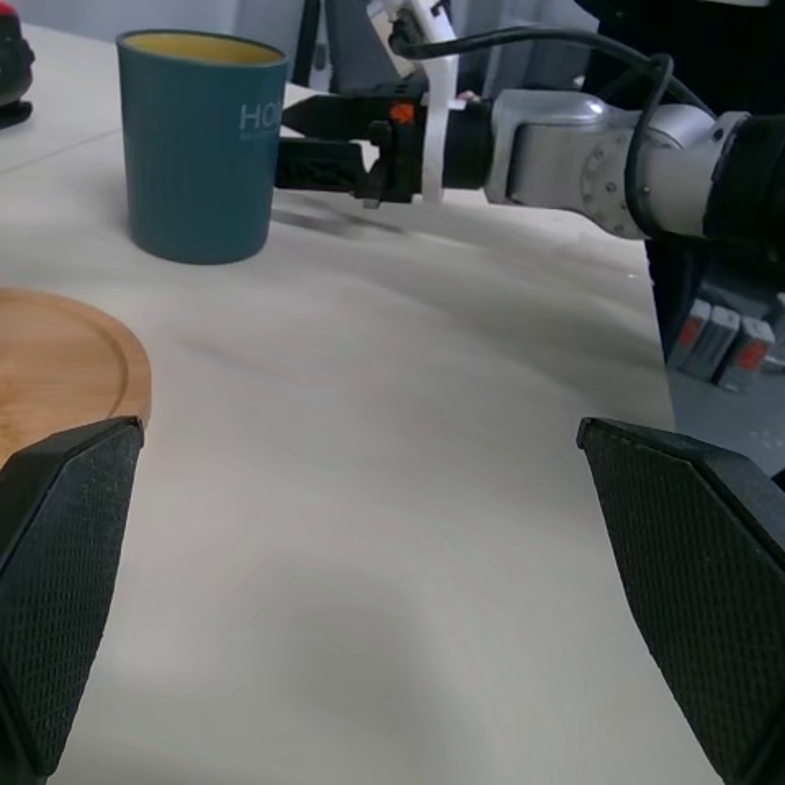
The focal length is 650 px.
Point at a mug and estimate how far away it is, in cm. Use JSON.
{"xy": [197, 149], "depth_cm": 29.5}
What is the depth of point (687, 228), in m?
0.30
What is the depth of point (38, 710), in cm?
6.6
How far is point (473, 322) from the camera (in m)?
0.32
